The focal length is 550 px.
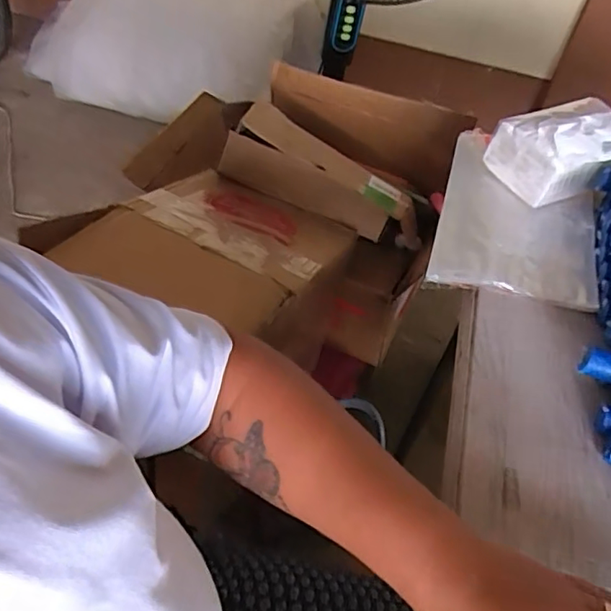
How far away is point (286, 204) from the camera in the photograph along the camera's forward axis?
0.84 m

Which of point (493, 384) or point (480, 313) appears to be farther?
point (480, 313)

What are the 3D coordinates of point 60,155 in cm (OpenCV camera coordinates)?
(-85.3, -52.4, 191.5)

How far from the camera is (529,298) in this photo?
504mm

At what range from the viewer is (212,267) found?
0.67 m

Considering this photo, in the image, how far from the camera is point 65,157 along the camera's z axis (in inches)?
75.10

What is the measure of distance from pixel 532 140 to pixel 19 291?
496 mm

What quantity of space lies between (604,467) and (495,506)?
9.4cm

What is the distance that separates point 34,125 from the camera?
196.4 cm

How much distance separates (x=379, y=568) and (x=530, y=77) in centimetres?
202.5

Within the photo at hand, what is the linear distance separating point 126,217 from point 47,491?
1.719ft

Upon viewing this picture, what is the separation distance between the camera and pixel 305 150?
0.80 metres

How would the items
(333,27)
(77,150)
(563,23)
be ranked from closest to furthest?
(333,27), (563,23), (77,150)

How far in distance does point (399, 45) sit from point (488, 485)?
191.1 cm

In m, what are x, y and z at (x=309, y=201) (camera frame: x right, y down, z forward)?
(0.006, -0.158, 0.831)

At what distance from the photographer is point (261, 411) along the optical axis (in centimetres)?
35.3

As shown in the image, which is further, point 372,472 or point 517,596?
point 372,472

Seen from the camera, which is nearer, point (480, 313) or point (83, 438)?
point (83, 438)

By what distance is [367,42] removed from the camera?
2.02 m

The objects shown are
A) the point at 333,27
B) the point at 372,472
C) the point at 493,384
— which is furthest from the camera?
the point at 333,27

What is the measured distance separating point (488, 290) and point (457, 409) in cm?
12.7

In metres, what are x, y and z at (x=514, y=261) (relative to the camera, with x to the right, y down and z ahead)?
(0.200, -0.043, 0.528)

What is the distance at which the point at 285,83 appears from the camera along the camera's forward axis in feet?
3.10
